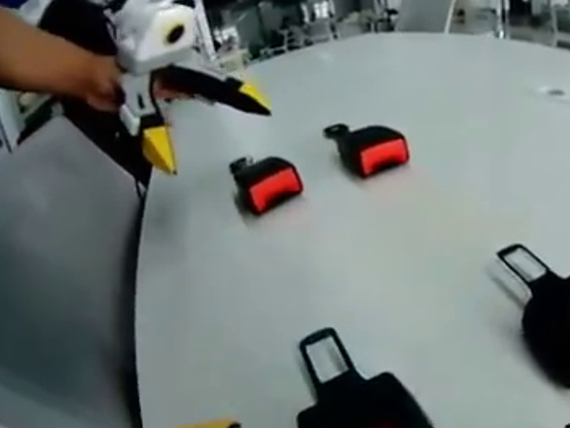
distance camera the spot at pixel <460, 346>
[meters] The spot at pixel <460, 346> sits about 0.139 meters away.
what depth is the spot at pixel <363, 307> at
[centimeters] It's 18.1 centimeters away.
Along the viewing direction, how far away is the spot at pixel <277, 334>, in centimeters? Roughly 18.7 centimeters.
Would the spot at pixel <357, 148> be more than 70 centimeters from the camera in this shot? nope
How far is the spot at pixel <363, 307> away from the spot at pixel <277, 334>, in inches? About 2.0 inches.
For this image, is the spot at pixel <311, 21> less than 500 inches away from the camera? yep
